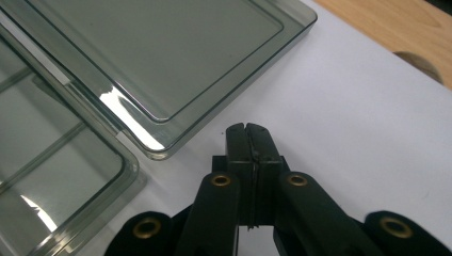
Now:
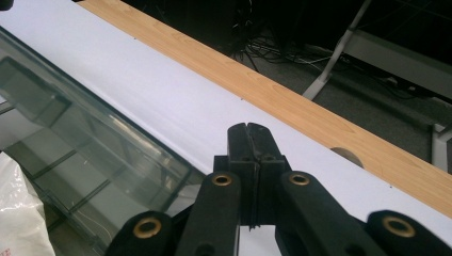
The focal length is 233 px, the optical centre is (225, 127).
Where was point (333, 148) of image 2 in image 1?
[395, 53]
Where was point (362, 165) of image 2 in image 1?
[442, 81]
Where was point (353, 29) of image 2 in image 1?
out of view
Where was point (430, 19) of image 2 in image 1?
out of view
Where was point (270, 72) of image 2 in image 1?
out of view
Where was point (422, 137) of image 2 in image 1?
out of view
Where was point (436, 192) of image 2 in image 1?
out of view
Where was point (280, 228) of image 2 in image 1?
on the gripper
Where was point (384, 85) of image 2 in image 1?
out of view
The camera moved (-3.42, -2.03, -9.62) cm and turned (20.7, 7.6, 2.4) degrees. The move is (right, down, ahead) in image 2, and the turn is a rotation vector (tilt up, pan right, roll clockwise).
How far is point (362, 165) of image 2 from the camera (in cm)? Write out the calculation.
In image 1: (442, 81)
Lens distortion: small
With the camera's turn undone = (442, 81) rotated by (-20.7, -7.6, -2.4) degrees = (388, 159)
Shift in x = 388 - 362 = 26 px
Pixels from centre = 388 - 225 = 163 px
Depth = (focal length × move right - pixels from centre × move ahead) / shift = (233 × (-3.42) - 163 × (-9.62)) / 26 = (-796.86 - (-1568.06)) / 26 = 771.2 / 26 = 29.7 cm
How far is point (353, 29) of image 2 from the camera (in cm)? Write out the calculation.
In image 1: out of view, so can't triangulate
Estimated depth ≈ 128.9 cm
